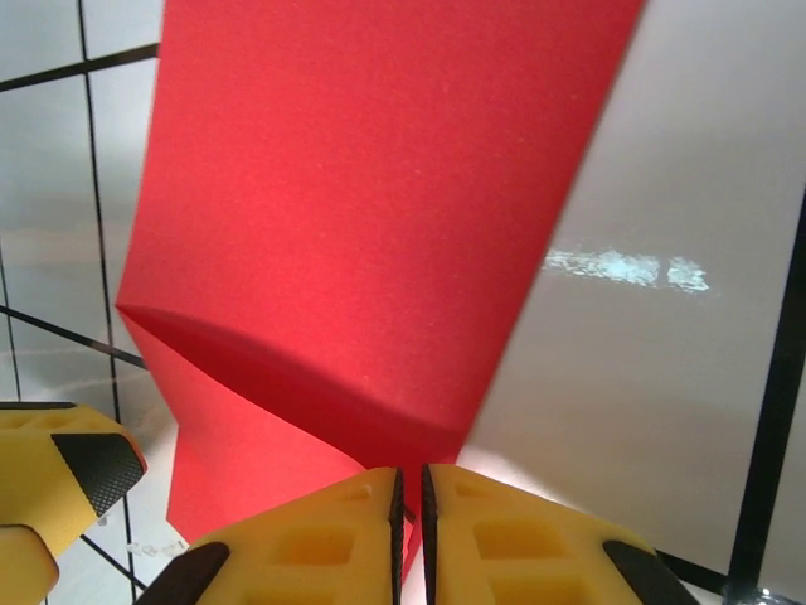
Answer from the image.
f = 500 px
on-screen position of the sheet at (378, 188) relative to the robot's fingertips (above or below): Above
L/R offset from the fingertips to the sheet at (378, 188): Left by 0.7 cm
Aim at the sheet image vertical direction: Up
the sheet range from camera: 10.7 cm
